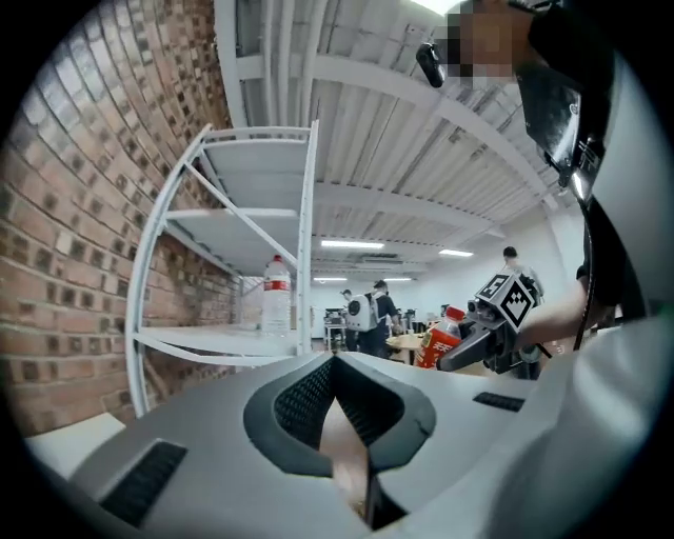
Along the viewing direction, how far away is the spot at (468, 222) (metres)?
2.754 metres
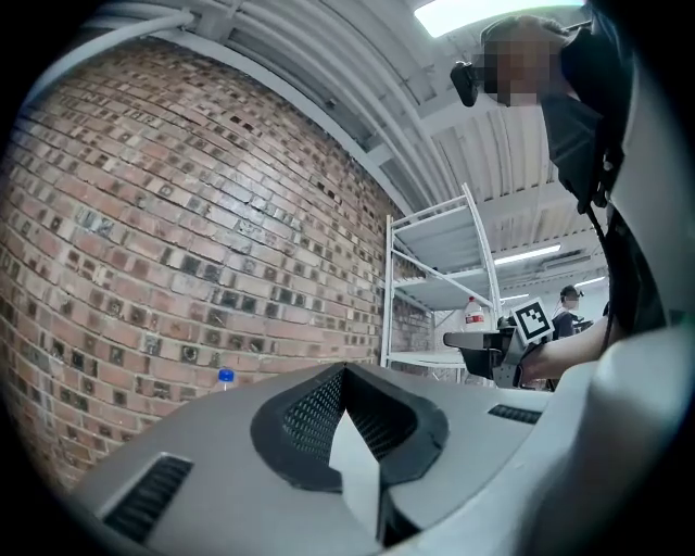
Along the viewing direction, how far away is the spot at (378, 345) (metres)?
0.922 metres
